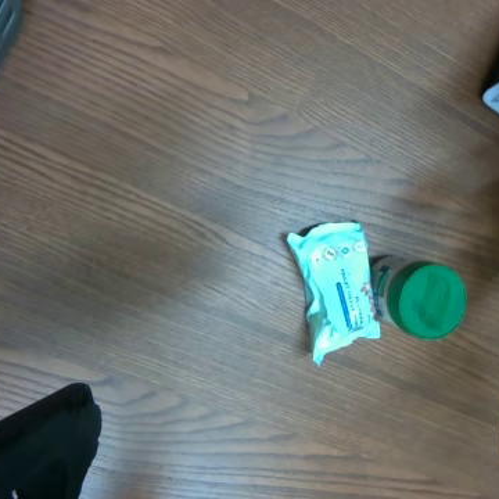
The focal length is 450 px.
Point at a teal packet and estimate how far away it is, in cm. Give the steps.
Pixel: (329, 250)
Endpoints: (323, 225), (349, 343)
Span in the image = √((349 − 323)² + (343 − 225)²) = 121 px
Actual span ≈ 11.4 cm
Distance = focal length × actual span / span in the image = 450 × 11.4 / 121 = 42.4 cm
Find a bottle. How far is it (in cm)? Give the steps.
Pixel: (417, 286)
Endpoints: (374, 298), (466, 298)
Span in the image = 466 − 374 = 92 px
Actual span ≈ 8.2 cm
Distance = focal length × actual span / span in the image = 450 × 8.2 / 92 = 40.1 cm
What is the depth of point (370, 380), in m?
0.466
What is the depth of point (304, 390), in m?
0.447
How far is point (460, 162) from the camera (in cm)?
47.9
